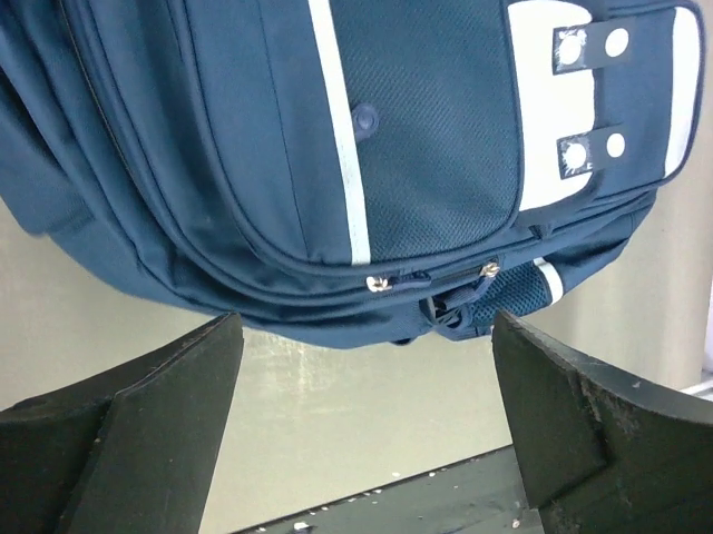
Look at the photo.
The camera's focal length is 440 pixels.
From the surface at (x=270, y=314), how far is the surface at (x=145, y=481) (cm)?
I'd say 13.6 centimetres.

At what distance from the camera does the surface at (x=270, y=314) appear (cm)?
Approximately 22.0 centimetres.

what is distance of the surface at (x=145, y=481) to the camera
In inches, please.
Somewhere near 3.4 inches.

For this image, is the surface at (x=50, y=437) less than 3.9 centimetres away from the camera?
no

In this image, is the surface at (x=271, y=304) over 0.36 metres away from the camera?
no

